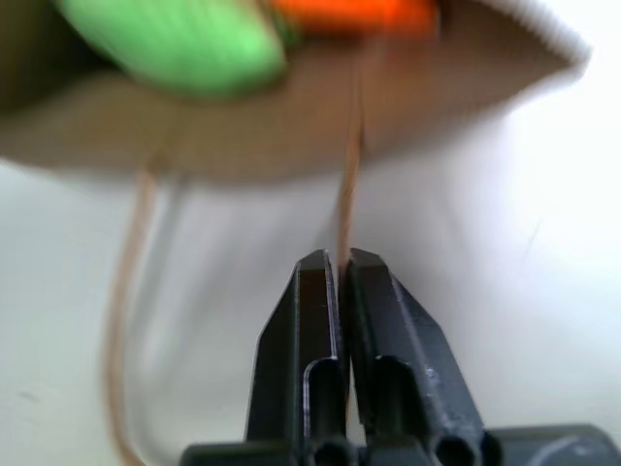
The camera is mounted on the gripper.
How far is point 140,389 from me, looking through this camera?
Around 0.112 meters.
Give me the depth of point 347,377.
0.072 meters from the camera.
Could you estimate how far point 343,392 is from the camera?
Around 0.065 meters.
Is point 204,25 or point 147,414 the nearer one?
The closer one is point 147,414.
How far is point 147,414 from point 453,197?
About 0.113 meters.
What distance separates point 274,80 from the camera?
The camera is 0.139 meters from point 274,80.
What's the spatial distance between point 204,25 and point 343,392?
Just about 0.126 meters.
